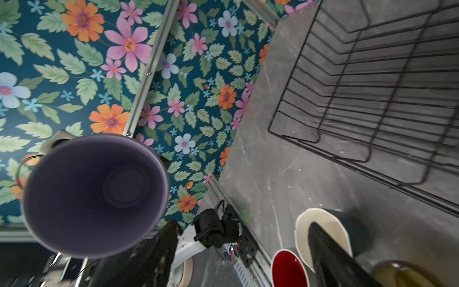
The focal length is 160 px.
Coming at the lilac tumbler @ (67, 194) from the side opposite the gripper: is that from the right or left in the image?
left
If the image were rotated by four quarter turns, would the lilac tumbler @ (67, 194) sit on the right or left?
left
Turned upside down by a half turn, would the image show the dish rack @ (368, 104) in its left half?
yes
